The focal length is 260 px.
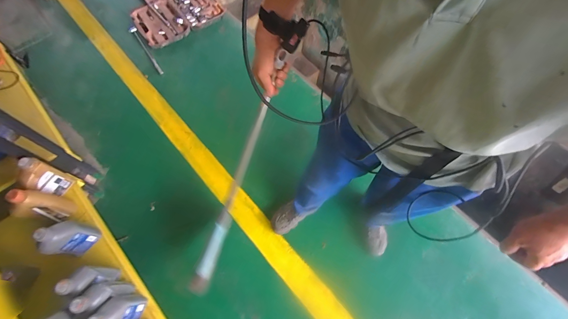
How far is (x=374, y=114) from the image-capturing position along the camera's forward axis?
1.522ft

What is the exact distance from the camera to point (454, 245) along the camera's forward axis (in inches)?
47.66

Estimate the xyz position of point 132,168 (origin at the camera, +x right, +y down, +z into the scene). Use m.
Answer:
(-0.826, 0.048, 1.401)

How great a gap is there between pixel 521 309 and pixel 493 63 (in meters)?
1.437

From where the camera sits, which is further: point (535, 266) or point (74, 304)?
point (74, 304)

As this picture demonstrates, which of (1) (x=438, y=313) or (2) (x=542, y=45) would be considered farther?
(1) (x=438, y=313)

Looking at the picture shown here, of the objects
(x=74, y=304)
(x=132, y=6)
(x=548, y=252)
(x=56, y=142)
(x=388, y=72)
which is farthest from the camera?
(x=132, y=6)

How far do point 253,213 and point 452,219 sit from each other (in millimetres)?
972

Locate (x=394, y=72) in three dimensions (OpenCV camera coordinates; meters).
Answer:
(0.119, -0.093, 0.277)

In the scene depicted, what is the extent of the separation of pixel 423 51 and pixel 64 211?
1218 mm

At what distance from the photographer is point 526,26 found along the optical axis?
0.568 feet

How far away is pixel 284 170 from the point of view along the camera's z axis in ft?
4.871

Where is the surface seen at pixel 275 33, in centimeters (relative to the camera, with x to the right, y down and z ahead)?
(-1.8, -26.5, 54.1)

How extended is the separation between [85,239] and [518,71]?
3.830 ft

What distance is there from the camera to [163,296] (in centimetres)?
109.0

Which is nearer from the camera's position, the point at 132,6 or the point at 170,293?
the point at 170,293

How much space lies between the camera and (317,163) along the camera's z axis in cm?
80.0

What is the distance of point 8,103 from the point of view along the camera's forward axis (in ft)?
4.052

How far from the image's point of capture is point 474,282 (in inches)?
45.29

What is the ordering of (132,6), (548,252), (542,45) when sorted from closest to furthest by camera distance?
(542,45)
(548,252)
(132,6)

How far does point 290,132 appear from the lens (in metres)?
1.503

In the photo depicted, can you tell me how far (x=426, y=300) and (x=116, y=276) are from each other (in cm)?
123.2

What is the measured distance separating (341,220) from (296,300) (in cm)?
40.9
